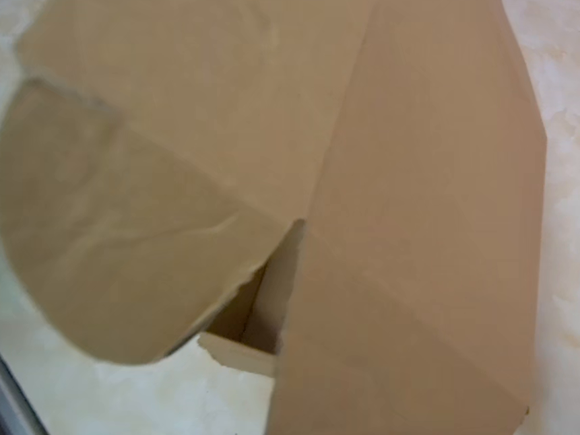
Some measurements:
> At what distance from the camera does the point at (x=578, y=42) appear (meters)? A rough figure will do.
0.33 m
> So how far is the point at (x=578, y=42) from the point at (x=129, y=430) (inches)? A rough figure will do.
16 in
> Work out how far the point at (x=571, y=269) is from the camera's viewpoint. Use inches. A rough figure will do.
10 in
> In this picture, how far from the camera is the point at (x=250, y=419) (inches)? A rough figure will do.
10 in
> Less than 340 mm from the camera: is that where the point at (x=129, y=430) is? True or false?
true
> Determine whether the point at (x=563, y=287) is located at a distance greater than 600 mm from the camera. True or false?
false
